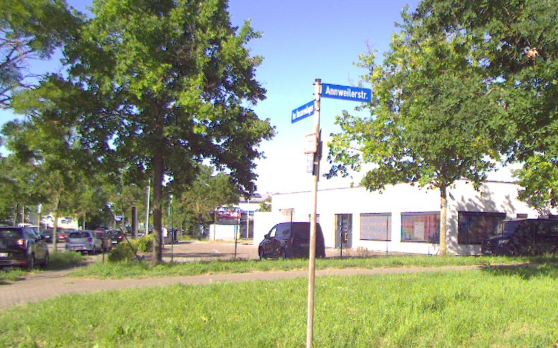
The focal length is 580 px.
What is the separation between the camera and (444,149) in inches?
444

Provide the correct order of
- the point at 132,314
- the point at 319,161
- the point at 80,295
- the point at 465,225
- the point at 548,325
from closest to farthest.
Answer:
the point at 319,161 < the point at 548,325 < the point at 132,314 < the point at 80,295 < the point at 465,225

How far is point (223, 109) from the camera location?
17604mm

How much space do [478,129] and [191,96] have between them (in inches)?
309

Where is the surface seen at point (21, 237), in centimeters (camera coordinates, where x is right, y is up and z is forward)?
(-869, -212, 2080)

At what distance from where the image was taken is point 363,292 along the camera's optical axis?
11.1 meters

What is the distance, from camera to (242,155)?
63.8 feet

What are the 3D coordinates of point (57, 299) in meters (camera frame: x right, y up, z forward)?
(-4.02, -2.21, 11.03)

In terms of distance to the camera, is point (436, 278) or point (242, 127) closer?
point (436, 278)

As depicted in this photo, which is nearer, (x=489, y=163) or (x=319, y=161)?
(x=319, y=161)

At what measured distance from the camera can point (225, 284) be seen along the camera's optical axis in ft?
41.5

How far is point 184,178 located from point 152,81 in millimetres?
6526

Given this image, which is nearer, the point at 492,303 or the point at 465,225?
the point at 492,303

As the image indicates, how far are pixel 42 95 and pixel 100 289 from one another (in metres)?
4.80

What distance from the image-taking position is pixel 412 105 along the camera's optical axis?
13027 mm

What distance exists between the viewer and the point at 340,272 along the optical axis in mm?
14808

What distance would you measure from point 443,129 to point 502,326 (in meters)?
4.50

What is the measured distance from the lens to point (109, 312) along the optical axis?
9346 millimetres

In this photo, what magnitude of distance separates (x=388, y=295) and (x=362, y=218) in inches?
1232

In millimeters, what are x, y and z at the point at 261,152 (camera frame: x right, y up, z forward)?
(-546, 672, 19541)

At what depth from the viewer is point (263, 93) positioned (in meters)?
19.8

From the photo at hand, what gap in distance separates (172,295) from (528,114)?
762 cm

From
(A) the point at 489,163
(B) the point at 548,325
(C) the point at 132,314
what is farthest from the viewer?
(A) the point at 489,163
